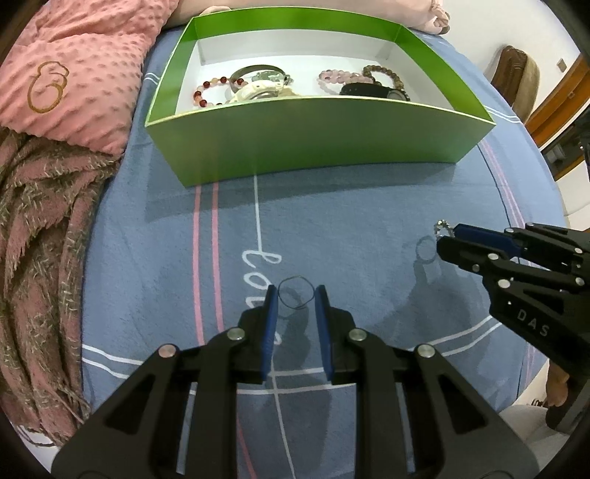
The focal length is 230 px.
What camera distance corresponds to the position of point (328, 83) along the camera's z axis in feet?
0.703

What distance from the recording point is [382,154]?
0.170 metres

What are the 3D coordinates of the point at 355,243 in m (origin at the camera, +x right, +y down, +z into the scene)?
(0.044, 0.006, 0.161)

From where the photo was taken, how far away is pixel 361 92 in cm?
20.4

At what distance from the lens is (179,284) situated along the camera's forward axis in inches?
5.54

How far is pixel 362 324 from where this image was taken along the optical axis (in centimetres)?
14.3

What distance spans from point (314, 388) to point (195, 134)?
0.177 meters

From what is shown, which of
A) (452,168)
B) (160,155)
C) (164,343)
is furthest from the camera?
(452,168)

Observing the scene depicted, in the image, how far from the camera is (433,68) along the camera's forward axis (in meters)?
0.177

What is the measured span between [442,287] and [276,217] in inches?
5.75

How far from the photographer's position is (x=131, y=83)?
15.9 cm

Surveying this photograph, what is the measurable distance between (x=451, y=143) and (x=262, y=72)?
0.669 feet

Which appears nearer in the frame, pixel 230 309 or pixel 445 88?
pixel 230 309

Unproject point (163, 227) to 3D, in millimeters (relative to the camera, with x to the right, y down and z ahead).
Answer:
(-99, -5, 152)

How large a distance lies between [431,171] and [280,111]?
16.4 cm

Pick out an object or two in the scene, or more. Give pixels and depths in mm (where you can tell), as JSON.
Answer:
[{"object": "wooden chair", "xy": [512, 74]}, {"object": "fringed brown-pink throw", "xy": [40, 240]}, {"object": "green box", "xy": [313, 136], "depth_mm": 138}, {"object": "thin dark ring", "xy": [295, 292]}, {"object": "pink dotted pillow", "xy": [74, 66]}, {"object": "blue bedspread", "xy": [350, 228], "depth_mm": 164}]

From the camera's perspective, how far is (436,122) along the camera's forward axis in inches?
5.19

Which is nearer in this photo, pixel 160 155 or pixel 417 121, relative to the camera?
pixel 417 121
